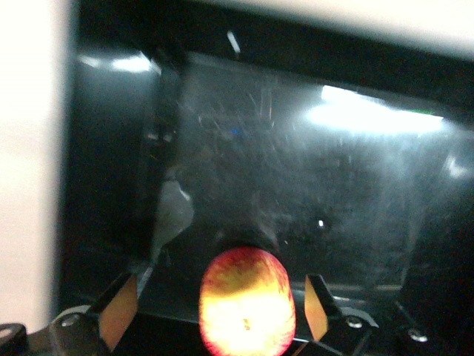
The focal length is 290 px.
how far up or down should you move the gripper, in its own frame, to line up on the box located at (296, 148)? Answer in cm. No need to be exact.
8 cm up

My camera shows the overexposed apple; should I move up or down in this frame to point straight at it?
down

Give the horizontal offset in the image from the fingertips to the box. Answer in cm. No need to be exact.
5 cm right

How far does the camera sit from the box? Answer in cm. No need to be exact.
22 cm

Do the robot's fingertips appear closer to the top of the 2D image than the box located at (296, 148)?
no

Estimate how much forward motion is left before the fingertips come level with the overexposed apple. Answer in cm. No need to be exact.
1 cm

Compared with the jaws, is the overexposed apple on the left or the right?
right

